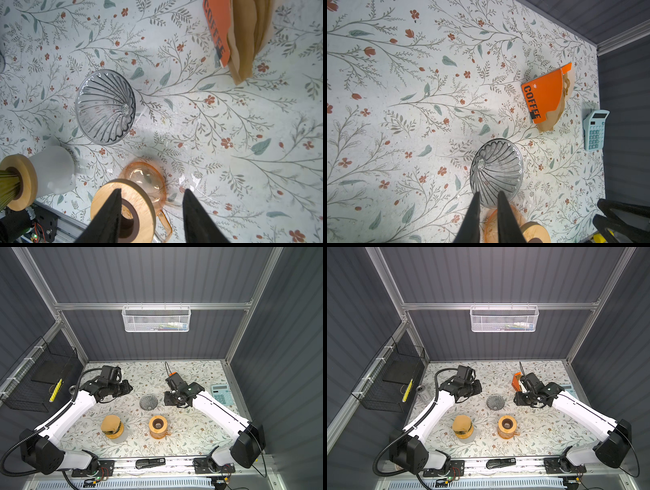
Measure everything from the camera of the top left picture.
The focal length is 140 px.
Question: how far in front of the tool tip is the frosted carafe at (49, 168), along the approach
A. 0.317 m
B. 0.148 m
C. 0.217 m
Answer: B

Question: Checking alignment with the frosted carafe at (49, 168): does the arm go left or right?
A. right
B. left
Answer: B

